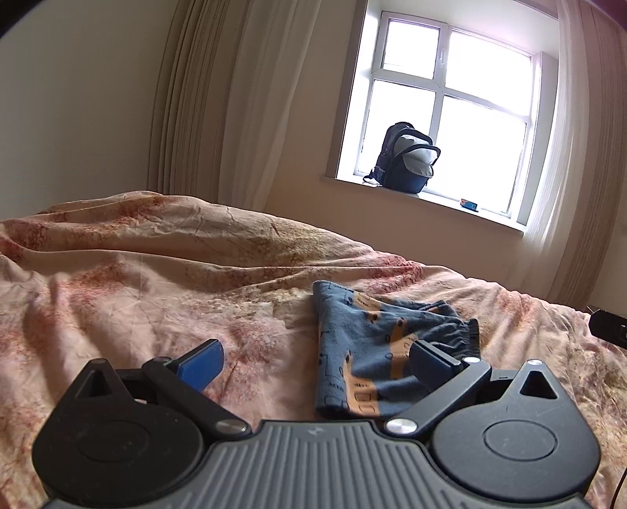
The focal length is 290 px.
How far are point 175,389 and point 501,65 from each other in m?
2.85

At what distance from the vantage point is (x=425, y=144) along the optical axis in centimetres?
151.0

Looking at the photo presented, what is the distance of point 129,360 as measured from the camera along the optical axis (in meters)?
0.24

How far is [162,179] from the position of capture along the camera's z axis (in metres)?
1.79

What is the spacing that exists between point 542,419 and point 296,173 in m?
1.76

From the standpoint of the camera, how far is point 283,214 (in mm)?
1784

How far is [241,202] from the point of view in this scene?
171.2 centimetres

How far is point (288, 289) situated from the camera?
423mm

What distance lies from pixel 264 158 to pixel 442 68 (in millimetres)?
1685

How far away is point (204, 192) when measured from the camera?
178.0cm

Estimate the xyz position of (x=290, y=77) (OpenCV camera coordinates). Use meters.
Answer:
(-0.148, -1.109, 1.390)

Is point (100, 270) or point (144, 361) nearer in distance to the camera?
point (144, 361)

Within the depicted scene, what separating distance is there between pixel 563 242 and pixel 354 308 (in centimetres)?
164.5

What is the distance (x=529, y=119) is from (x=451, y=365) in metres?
2.70

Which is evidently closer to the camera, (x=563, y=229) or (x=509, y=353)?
(x=509, y=353)

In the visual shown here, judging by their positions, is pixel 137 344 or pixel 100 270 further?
pixel 100 270

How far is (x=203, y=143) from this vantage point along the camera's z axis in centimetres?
163.2

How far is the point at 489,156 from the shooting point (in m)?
1.96

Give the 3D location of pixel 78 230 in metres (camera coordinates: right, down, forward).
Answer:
(-0.436, -0.076, 0.396)

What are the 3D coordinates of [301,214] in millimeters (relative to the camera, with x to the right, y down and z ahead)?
(-96, -351, 1761)

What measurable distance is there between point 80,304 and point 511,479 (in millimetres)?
421

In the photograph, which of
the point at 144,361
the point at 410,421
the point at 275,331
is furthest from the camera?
the point at 275,331

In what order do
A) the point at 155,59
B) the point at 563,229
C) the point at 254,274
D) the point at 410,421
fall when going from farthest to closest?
the point at 155,59 > the point at 563,229 > the point at 254,274 > the point at 410,421
